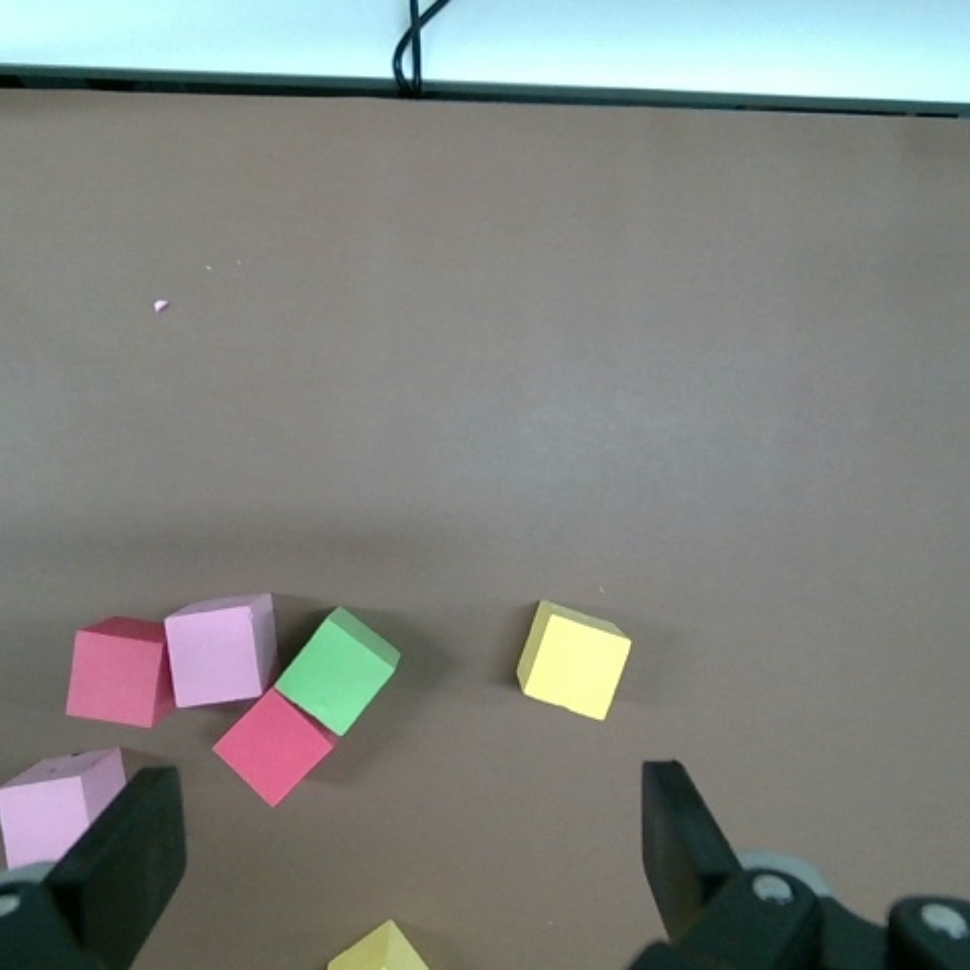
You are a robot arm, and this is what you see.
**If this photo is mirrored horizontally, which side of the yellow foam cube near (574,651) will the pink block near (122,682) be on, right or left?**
Right

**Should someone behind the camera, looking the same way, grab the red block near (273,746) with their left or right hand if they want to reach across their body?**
Right

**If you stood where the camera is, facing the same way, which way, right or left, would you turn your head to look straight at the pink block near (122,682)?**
Left

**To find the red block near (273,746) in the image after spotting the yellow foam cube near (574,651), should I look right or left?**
Left

